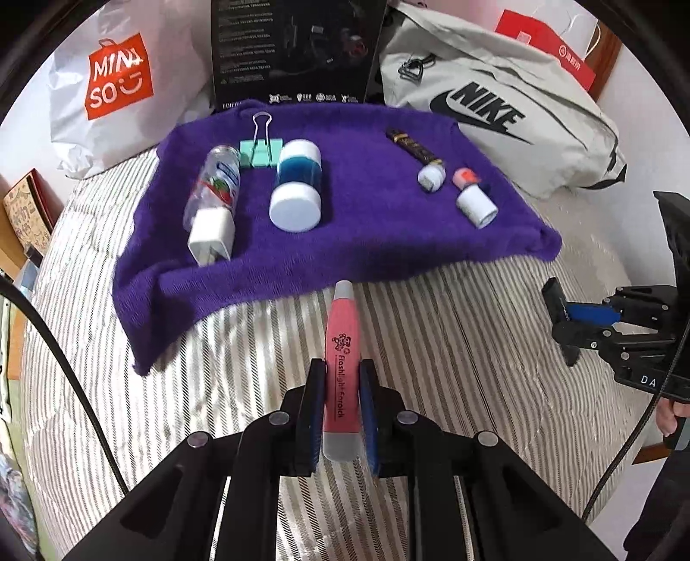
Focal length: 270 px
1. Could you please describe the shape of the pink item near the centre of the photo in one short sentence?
It is long and slender, like a narrow tube.
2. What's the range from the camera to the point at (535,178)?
26.1 cm
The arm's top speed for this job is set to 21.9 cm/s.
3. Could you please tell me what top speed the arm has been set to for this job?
The arm's top speed is set to 21.9 cm/s.
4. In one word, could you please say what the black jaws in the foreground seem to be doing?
Grasping
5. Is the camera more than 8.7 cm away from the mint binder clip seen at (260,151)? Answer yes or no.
yes
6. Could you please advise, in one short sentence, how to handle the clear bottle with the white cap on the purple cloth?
Hold it gently around its body so that it is not crushed and does not roll away.
